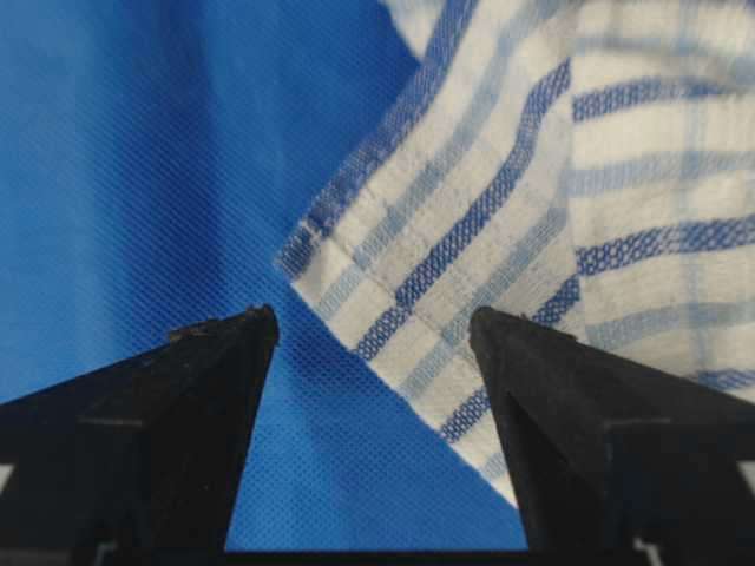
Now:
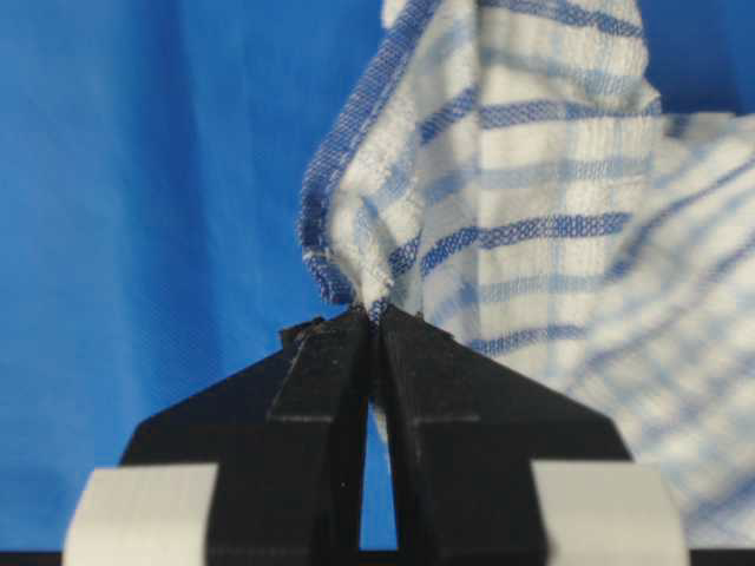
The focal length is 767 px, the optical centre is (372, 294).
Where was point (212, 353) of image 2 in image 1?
[221, 267]
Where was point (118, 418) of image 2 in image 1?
[88, 350]
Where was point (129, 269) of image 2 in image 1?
[105, 143]
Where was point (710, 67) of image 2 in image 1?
out of view
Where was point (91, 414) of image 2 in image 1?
[51, 343]
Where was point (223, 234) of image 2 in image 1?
[241, 99]
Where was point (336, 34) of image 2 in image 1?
out of view
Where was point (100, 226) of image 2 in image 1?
[64, 78]
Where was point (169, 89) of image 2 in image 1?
out of view
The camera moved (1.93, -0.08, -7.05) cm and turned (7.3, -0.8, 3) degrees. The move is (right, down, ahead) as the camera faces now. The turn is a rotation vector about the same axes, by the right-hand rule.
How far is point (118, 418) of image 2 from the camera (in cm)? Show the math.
Same point in image 1: (88, 350)
Lens distortion: small
Without the rotation = (88, 350) rotated by (-7.3, 0.8, -3) degrees = (101, 464)
Disparity in y = 464 - 418 = 46 px
Pixels from centre = 464 - 294 = 170 px
Depth = (focal length * move down - pixels from centre * move ahead) / disparity = (767 * (-0.08) - 170 * (-7.05)) / 46 = (-61.36 - (-1198.5)) / 46 = 1137.14 / 46 = 24.7 cm
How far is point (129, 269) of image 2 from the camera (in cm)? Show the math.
Same point in image 1: (105, 143)
Lens distortion: small
Without the rotation = (105, 143) rotated by (-7.3, 0.8, -3) degrees = (116, 257)
Disparity in x = 116 - 129 = -13 px
Pixels from centre = 116 - 372 = -256 px
Depth = (focal length * move right - pixels from centre * move ahead) / disparity = (767 * 1.93 - (-256) * (-7.05)) / (-13) = (1480.31 - 1804.8) / (-13) = -324.49 / (-13) = 25.0 cm
